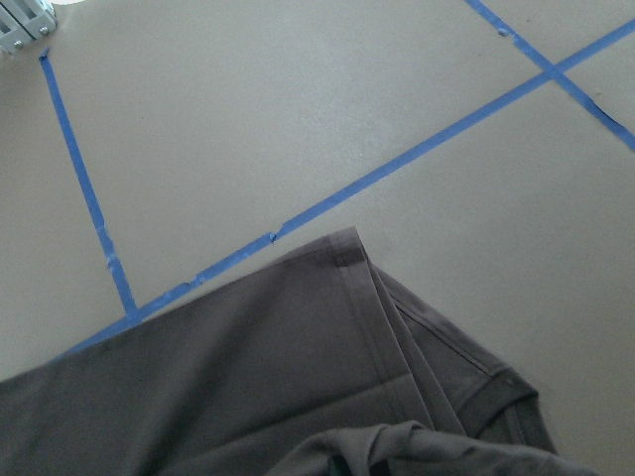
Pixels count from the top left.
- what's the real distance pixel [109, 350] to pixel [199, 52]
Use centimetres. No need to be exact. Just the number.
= 31
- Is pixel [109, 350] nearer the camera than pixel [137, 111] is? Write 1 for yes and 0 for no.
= 1
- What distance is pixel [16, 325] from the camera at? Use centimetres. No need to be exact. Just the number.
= 38
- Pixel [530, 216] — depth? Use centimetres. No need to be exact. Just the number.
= 34
